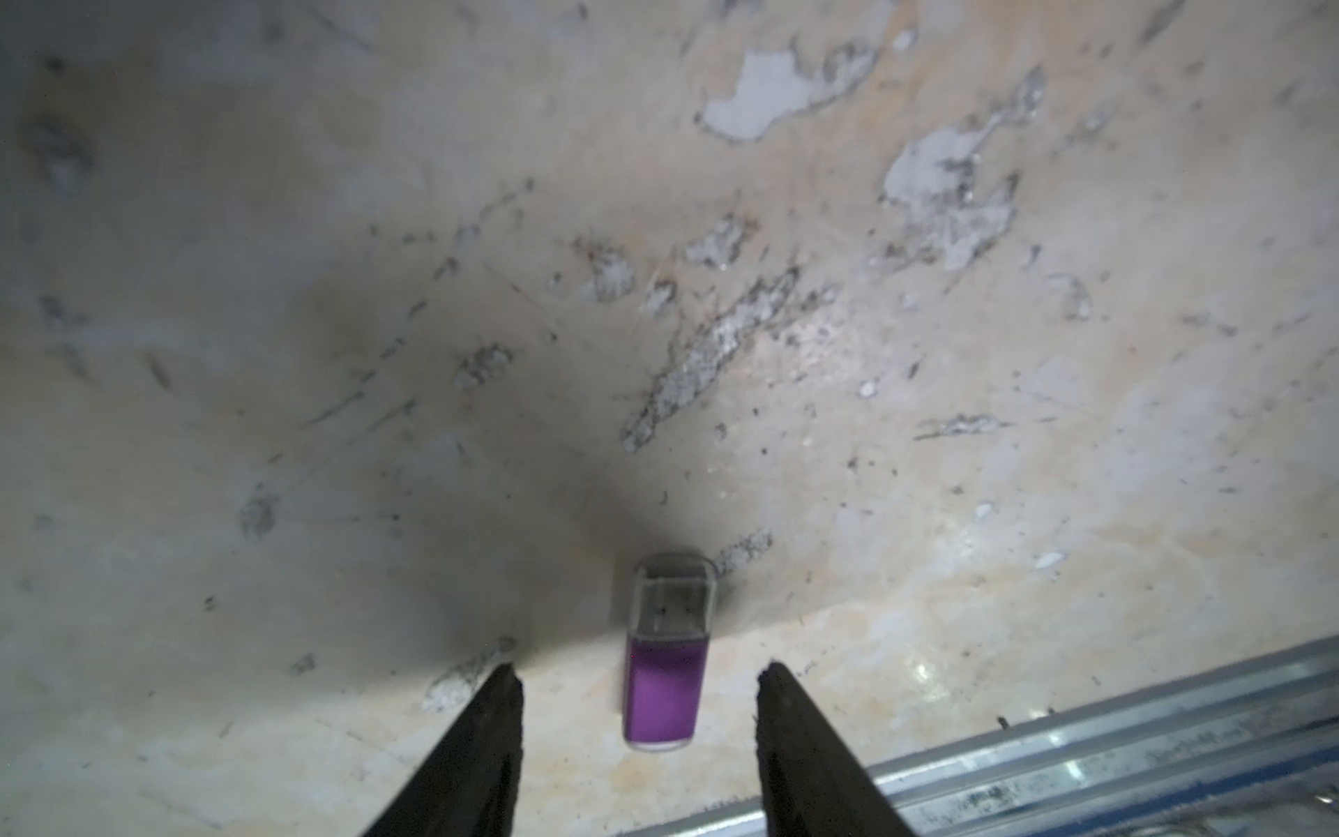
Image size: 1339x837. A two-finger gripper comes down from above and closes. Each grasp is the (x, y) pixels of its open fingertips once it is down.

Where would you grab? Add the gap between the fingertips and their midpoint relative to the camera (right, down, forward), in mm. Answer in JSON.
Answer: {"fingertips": [[536, 663], [781, 661]], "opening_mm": 56, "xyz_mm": [2, 51, 105]}

